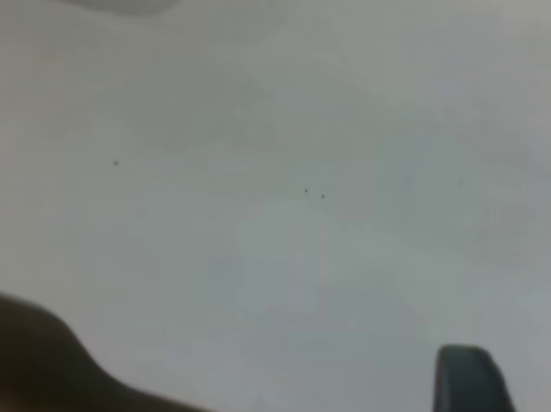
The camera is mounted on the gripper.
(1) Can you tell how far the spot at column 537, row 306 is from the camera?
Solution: 16.2 inches.
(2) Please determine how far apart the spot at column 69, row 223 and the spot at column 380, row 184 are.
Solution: 6.6 inches.
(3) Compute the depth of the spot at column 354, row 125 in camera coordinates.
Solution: 17.5 inches.
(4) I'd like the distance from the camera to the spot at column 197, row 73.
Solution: 17.8 inches.
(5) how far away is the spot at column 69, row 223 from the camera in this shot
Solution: 16.5 inches.
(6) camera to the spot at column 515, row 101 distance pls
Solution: 17.7 inches.
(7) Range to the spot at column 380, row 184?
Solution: 17.0 inches.
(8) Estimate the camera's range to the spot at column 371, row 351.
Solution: 15.8 inches.
